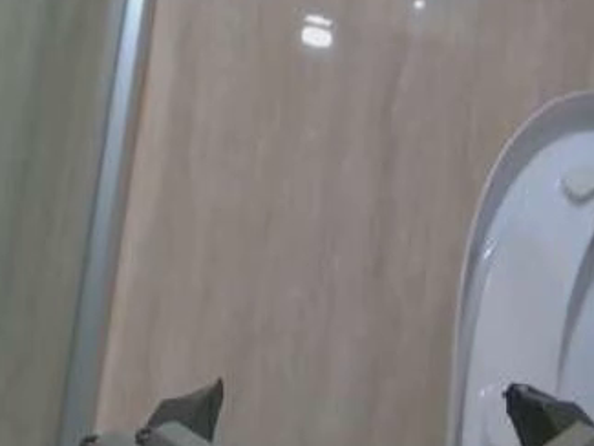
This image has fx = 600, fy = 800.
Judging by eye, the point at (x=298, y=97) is 0.820 meters from the camera.
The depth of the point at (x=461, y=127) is 0.818 meters.
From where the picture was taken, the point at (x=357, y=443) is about 0.758 meters away.
